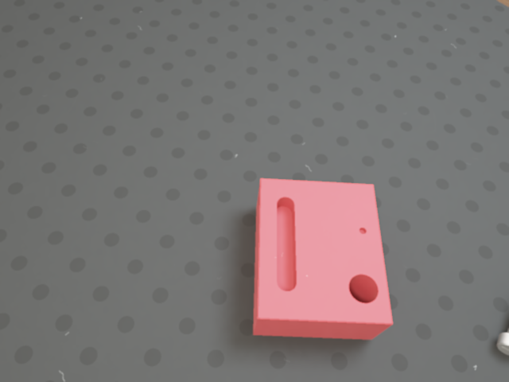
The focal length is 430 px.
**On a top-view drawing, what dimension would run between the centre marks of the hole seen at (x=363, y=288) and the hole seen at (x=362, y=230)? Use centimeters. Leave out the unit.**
3.7

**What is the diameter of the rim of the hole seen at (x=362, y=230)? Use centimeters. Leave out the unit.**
0.4

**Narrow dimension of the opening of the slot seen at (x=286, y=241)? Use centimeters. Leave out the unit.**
1.1

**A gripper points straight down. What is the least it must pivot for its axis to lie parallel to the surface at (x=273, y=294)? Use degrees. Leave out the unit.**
90

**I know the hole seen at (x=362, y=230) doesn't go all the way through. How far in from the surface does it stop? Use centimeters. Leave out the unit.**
0.3

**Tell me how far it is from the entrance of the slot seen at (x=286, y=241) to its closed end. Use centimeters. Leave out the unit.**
1.2

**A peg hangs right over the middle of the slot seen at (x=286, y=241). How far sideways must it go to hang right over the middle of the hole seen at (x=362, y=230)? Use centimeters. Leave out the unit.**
4.8

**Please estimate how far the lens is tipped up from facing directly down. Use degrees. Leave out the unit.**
31

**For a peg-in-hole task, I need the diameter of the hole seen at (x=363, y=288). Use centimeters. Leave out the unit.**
1.7

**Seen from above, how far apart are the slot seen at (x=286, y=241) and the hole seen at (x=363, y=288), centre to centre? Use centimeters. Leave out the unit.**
5.1

